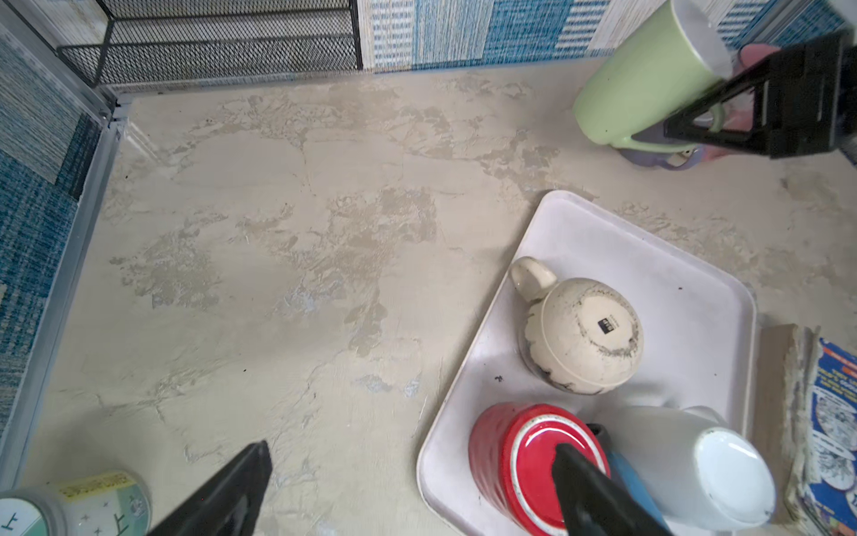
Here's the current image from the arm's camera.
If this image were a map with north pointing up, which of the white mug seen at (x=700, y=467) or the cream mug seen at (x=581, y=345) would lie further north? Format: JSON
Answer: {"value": "the cream mug"}
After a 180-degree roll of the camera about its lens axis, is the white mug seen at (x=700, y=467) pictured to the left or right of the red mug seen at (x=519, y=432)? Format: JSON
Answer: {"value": "left"}
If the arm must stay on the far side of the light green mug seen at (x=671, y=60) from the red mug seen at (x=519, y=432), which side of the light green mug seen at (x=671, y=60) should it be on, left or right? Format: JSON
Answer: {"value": "right"}
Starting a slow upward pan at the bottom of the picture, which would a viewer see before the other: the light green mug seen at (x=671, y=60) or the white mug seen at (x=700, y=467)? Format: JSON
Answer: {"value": "the white mug"}
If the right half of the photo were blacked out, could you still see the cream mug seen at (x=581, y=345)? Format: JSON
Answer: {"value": "no"}
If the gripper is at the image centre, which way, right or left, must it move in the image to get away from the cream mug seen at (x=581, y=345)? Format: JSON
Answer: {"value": "left"}
